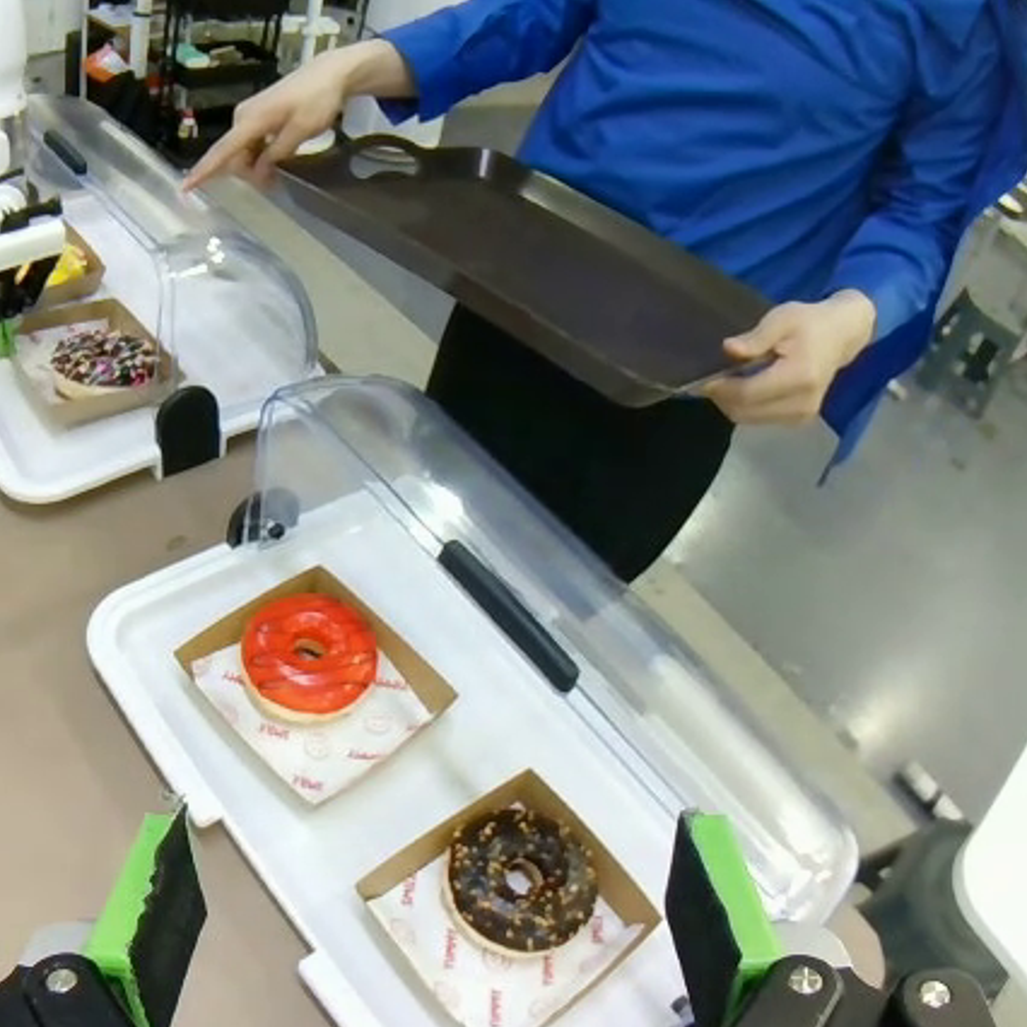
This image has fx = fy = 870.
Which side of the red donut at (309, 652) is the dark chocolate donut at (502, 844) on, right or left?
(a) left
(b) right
b
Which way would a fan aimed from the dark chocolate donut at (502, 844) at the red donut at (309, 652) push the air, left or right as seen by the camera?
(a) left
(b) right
a
